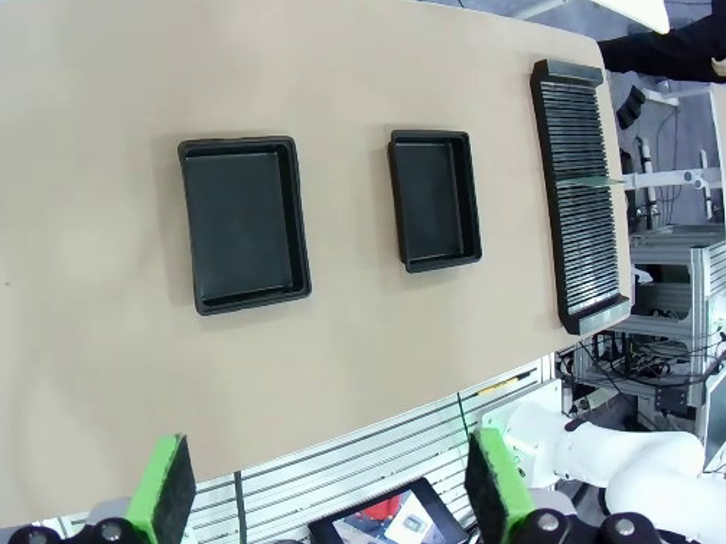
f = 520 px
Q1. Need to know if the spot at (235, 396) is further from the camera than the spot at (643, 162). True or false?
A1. False

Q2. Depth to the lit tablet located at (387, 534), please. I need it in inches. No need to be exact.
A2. About 32 inches

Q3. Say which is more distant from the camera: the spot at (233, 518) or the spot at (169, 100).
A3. The spot at (233, 518)

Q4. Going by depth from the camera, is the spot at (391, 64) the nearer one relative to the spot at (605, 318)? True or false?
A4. True

